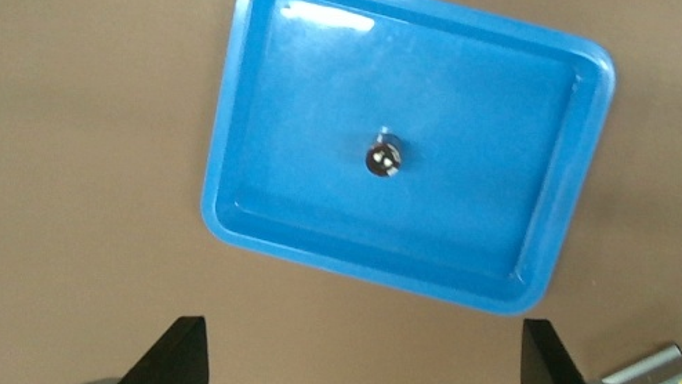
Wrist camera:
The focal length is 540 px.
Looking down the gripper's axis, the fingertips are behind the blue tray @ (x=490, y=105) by 34.1 centimeters.
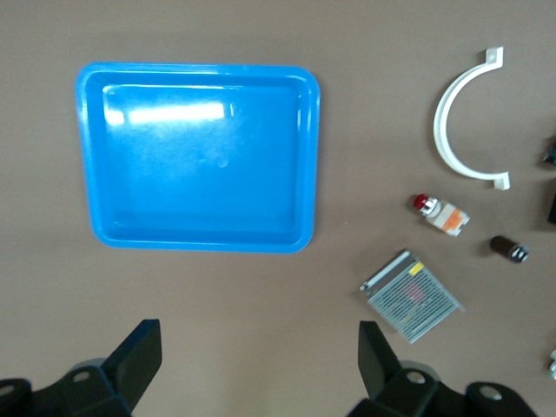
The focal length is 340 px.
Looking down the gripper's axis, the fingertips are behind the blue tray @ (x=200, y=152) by 35.2 centimeters.
